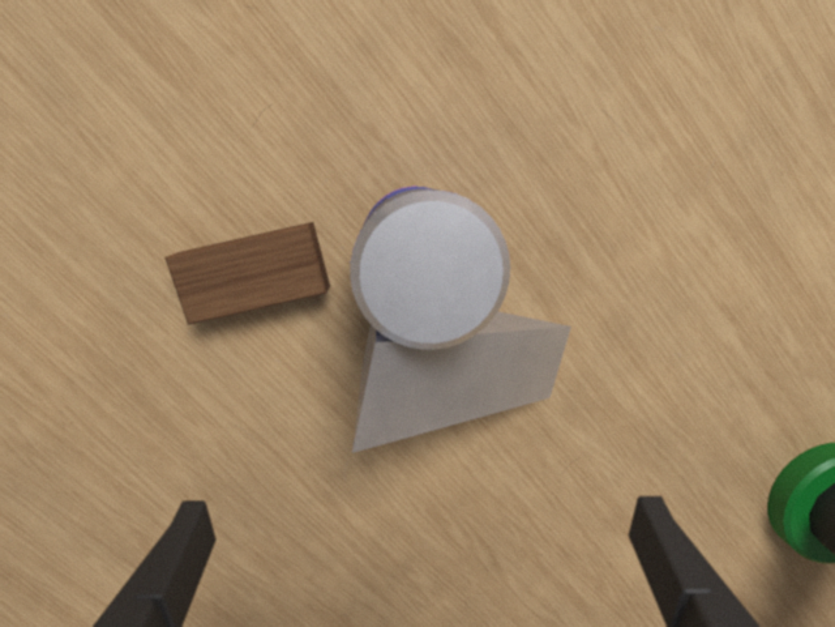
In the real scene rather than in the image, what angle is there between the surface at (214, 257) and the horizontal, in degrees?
0 degrees
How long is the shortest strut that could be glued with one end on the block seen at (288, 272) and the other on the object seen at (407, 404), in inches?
1.2 in
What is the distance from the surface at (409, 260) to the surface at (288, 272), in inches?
4.6 in
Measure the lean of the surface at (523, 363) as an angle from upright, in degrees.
48 degrees
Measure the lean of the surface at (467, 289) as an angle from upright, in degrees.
90 degrees
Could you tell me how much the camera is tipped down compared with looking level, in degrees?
75 degrees
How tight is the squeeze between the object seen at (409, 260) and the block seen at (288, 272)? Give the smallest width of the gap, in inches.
1.0 in
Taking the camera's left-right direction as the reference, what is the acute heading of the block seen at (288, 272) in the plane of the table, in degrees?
12 degrees
